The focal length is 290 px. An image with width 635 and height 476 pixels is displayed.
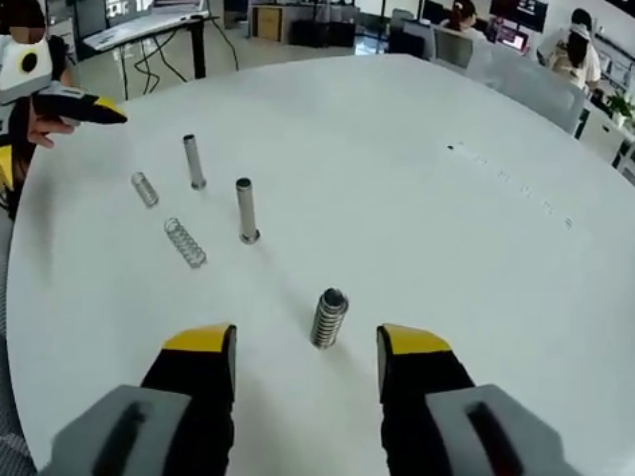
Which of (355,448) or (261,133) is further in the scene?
(261,133)

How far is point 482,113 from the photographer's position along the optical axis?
628mm

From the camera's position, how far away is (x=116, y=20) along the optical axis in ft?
9.190

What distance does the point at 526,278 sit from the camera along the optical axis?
0.238 meters

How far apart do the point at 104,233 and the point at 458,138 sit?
1.853ft

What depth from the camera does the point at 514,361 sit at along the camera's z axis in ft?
0.572

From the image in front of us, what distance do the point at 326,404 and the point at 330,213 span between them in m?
0.176

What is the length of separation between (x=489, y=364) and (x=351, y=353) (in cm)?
11.2

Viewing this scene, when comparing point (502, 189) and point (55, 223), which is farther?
point (502, 189)

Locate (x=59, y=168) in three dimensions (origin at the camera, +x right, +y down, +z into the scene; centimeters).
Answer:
(-38.9, -9.6, 28.9)

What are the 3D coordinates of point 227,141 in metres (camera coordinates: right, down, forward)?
(-0.124, -0.133, 0.364)

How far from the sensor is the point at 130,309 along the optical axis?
177 millimetres

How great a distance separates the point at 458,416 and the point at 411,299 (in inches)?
6.46

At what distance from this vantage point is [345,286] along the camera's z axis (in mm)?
219

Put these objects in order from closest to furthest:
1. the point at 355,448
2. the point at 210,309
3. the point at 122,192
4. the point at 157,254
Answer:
1. the point at 355,448
2. the point at 210,309
3. the point at 157,254
4. the point at 122,192

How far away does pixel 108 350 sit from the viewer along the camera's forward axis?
150mm

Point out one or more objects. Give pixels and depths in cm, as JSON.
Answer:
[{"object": "sprung pin", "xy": [325, 318], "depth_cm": 15.7}]

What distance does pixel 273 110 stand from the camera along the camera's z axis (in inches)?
17.91
